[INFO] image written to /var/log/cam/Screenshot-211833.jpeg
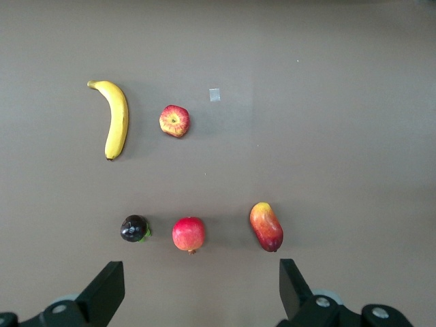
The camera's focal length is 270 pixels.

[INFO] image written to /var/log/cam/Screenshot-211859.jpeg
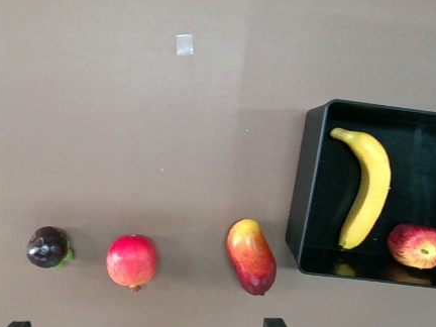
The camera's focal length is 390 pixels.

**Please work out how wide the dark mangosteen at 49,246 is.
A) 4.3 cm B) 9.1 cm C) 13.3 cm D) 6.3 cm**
D)

